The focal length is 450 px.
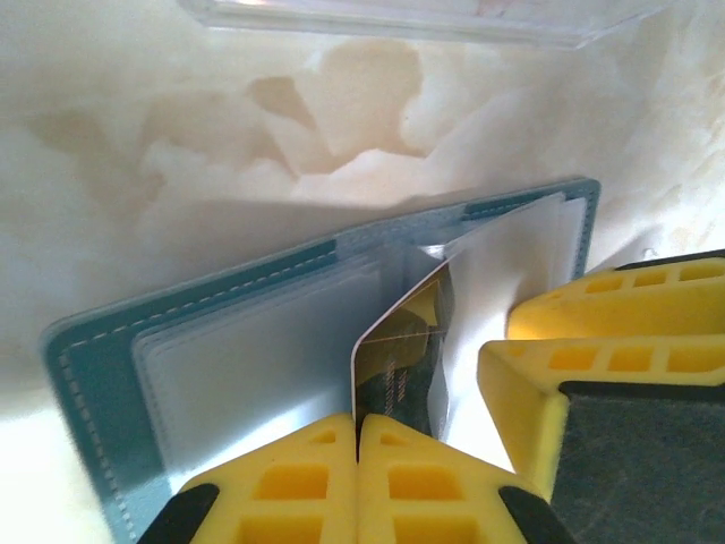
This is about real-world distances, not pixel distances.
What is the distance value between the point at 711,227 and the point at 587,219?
0.107 m

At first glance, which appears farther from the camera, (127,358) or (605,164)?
(605,164)

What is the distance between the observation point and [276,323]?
10.5 centimetres

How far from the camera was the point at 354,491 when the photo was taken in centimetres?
6.3

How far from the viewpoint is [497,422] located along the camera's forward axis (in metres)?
0.118

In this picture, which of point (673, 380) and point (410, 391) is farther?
point (410, 391)

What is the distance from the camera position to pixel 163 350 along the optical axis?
9.4 centimetres

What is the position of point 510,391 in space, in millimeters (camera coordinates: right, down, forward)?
(38, 28, 108)

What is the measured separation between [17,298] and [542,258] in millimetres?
140

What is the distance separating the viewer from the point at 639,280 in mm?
128

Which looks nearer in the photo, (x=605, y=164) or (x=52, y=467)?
(x=52, y=467)

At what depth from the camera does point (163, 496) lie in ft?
0.354

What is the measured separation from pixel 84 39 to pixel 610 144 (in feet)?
0.485

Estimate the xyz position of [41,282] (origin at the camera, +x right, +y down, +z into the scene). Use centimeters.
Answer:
(-5.6, 0.1, 7.9)

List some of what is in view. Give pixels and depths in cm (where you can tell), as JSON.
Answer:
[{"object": "clear tray", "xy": [432, 16]}, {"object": "card holder", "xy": [194, 308], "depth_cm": 9.5}, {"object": "dark credit card", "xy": [398, 360], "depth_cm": 10.7}, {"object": "pale marbled counter", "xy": [169, 136], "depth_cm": 8.0}]

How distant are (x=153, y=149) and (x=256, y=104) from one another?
2.1 centimetres

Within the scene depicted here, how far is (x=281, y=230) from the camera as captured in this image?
0.099 meters

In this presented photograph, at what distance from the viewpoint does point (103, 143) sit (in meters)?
0.075
